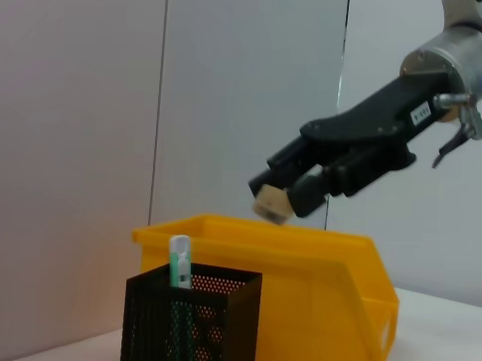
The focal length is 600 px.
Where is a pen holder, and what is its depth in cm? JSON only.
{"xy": [189, 339], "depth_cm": 39.1}
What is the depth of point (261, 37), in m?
0.78
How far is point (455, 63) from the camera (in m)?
0.40
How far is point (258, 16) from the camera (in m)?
0.77
